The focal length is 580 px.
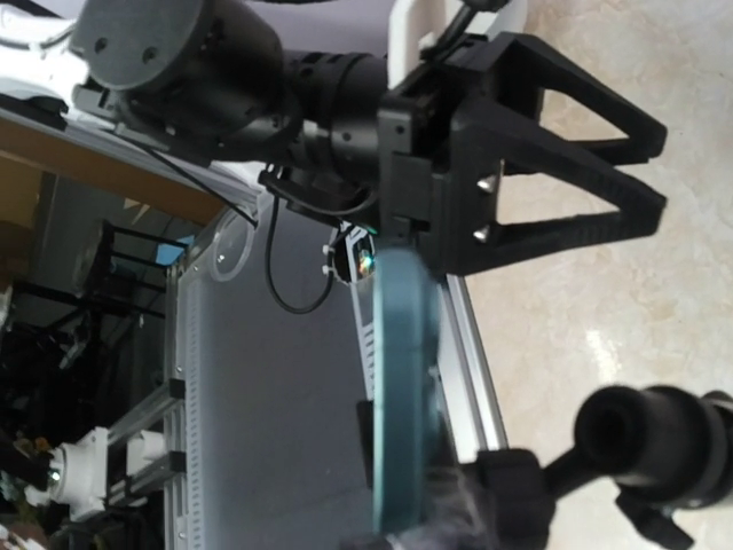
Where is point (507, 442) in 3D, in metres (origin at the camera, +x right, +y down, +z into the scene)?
(0.109, 0.124, 0.417)

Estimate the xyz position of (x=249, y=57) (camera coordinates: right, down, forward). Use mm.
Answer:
(-42, -81, 208)

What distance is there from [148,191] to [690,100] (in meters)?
1.548

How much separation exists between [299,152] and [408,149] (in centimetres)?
7.3

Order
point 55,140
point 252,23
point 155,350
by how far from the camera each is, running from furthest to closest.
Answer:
point 155,350, point 55,140, point 252,23

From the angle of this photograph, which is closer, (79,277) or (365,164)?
(365,164)

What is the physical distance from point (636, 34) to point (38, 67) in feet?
1.433

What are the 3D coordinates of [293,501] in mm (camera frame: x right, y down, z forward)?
(-70, 234, 583)

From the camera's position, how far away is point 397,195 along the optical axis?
0.709 feet

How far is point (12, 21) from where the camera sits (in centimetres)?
36.5

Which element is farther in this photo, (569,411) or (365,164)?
(569,411)

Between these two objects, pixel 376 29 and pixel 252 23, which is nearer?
pixel 252 23

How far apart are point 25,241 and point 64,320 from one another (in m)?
1.545

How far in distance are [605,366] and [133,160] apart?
620 mm

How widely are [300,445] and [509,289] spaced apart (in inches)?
11.19

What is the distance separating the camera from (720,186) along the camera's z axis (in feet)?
1.119

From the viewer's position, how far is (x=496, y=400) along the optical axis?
0.438 meters

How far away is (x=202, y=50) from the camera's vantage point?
189 mm

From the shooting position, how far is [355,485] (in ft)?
1.705

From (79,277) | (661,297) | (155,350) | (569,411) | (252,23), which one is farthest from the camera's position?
(155,350)

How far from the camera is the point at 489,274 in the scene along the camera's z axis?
474 millimetres

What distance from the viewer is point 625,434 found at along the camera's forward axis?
0.102 metres

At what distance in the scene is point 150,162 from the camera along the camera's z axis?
73.4 centimetres
